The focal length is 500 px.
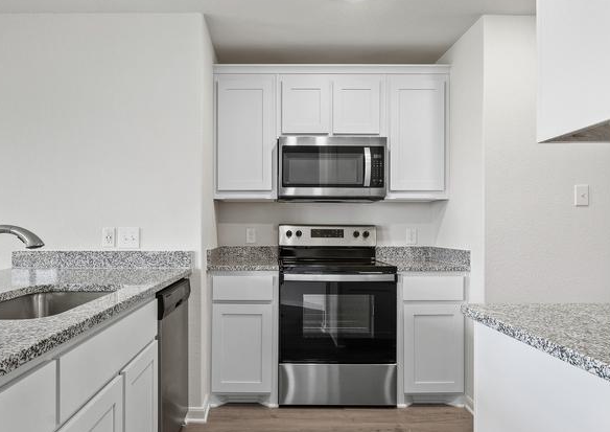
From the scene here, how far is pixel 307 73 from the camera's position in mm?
3467

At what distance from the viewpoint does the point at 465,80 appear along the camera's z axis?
10.9 ft

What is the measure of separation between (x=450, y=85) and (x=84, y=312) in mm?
2959

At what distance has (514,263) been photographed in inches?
119

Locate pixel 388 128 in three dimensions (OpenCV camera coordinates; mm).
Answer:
(549, -590, 3522)

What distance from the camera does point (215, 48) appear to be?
352cm

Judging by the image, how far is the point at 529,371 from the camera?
3.96ft

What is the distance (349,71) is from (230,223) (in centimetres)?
137

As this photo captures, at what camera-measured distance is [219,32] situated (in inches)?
127

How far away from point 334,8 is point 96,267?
198cm

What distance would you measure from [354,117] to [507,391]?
8.04 ft

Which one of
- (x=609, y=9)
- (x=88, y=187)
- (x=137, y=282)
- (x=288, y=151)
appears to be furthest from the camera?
(x=288, y=151)

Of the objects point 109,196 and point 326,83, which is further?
point 326,83

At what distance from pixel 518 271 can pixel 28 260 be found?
2801 millimetres

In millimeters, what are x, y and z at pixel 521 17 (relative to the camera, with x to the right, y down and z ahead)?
(1218, -1126, 3070)

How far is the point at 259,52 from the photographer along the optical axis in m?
3.59

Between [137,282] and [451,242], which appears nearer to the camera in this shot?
[137,282]

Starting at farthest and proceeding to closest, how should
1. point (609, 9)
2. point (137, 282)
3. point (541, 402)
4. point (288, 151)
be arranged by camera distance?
1. point (288, 151)
2. point (137, 282)
3. point (541, 402)
4. point (609, 9)

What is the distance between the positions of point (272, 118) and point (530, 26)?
1595 mm

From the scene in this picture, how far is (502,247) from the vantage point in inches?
118

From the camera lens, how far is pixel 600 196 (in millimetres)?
3089

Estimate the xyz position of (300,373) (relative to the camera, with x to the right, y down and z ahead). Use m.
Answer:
(-0.03, 0.97, 3.10)
